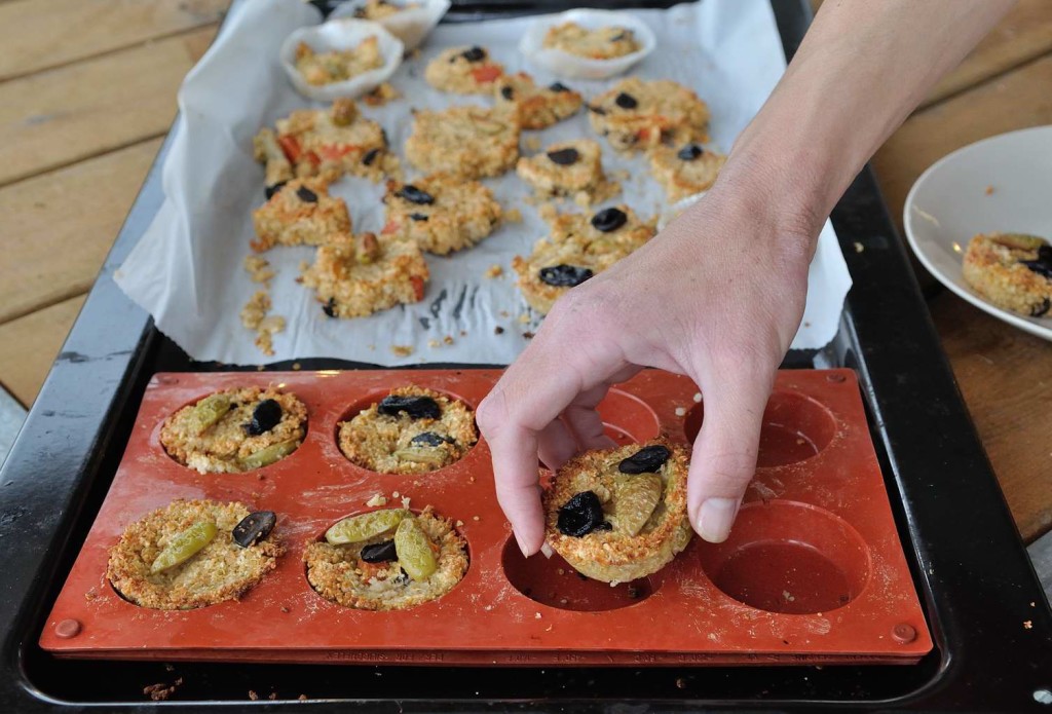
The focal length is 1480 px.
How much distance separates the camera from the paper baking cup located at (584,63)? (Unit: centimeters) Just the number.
80.2
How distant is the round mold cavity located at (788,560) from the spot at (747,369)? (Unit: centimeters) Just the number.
9.9
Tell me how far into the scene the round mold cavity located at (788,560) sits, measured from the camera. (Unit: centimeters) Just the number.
51.2
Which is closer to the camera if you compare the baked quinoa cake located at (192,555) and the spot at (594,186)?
baked quinoa cake located at (192,555)
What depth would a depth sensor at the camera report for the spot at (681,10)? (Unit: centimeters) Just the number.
84.3
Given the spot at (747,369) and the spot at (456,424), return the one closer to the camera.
spot at (747,369)
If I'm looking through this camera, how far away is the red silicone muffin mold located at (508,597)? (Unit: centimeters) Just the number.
48.4
